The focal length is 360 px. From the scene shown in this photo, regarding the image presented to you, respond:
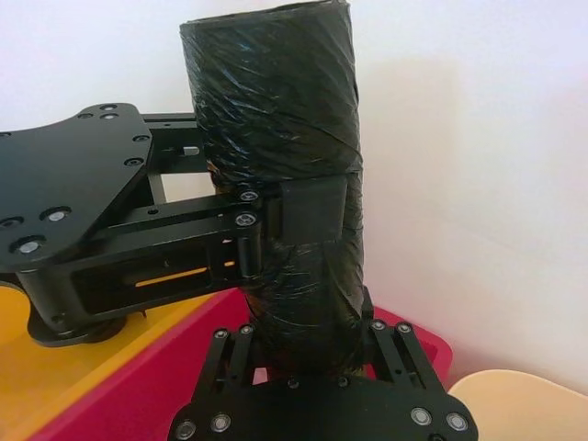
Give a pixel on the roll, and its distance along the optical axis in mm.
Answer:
(276, 110), 86 mm

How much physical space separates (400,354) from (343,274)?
0.048 meters

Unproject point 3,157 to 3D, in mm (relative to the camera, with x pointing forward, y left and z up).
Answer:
(96, 79, 17)

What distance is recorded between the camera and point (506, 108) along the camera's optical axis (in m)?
0.189

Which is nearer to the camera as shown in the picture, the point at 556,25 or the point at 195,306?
the point at 556,25

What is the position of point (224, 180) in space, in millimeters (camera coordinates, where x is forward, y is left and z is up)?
(102, 20, 11)

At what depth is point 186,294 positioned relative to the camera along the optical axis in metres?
0.096

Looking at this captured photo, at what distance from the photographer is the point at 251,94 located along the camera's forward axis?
0.276 feet

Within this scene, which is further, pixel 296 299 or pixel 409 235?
pixel 409 235

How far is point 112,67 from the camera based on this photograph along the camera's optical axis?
36.8cm

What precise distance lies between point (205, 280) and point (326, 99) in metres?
0.057

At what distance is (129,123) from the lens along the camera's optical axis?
130 mm

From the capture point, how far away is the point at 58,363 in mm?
315

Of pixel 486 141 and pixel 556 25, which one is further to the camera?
pixel 486 141

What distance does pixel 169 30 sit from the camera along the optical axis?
1.001ft

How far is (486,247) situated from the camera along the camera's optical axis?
0.225m

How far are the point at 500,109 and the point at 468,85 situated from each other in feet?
0.070

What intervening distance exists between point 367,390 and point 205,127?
0.289 feet
